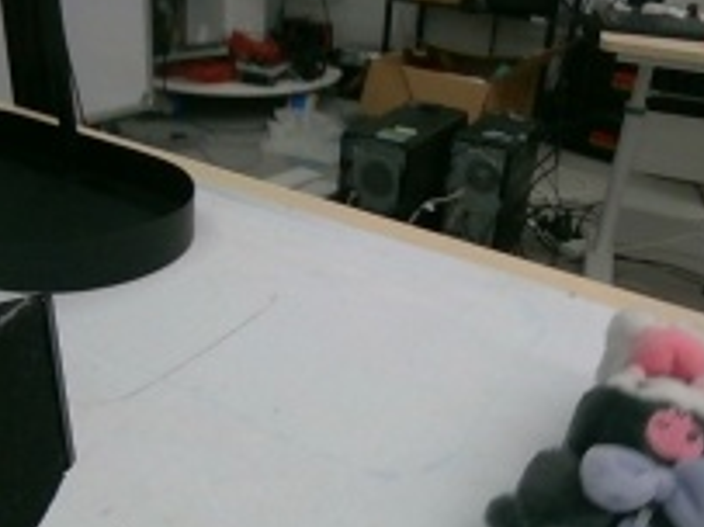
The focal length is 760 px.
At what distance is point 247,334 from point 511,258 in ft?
0.741

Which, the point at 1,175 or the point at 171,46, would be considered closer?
the point at 1,175

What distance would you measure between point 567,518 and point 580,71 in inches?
106.87

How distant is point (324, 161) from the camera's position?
2.609m

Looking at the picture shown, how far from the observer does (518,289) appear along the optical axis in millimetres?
441

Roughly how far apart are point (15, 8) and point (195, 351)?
49.57 inches

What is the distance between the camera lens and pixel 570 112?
280.7cm

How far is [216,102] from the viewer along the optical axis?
3.091 meters

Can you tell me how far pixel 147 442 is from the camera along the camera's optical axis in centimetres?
29.8

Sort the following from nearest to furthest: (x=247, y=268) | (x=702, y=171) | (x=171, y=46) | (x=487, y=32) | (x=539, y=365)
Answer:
(x=539, y=365) < (x=247, y=268) < (x=702, y=171) < (x=171, y=46) < (x=487, y=32)

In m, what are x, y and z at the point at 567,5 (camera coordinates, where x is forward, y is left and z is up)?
(2.907, -0.817, 0.982)

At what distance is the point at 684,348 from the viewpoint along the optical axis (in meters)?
0.288

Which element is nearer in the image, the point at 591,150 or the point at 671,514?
the point at 671,514

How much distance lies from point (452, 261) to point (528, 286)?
4.9 cm

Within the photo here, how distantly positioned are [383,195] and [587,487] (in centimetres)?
149.6

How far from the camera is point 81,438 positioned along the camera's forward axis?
0.971 feet

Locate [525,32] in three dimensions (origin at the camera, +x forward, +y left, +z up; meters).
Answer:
(3.071, -0.697, 0.926)

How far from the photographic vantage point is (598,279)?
5.967ft

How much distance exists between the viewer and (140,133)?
9.008ft

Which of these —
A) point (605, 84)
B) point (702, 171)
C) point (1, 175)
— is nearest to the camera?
point (1, 175)

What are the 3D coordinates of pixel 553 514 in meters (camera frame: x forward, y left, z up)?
(0.242, -0.065, -0.082)

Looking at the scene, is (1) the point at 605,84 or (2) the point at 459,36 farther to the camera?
(2) the point at 459,36

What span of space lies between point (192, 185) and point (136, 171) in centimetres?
7.0
